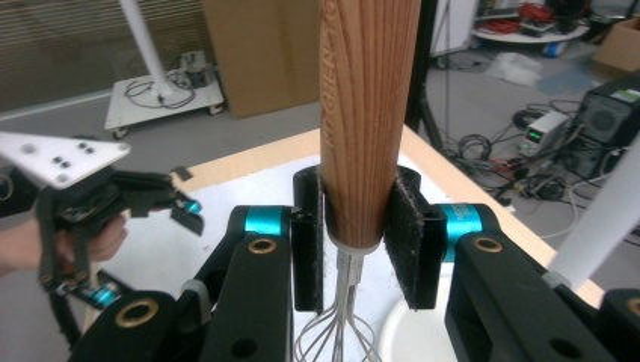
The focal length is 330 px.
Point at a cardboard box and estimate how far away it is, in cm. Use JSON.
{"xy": [619, 52], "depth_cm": 188.9}
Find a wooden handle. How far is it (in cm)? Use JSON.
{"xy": [367, 26], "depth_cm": 6.6}
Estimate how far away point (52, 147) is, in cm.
25.3
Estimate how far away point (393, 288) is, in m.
0.396
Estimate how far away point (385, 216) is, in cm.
9.8
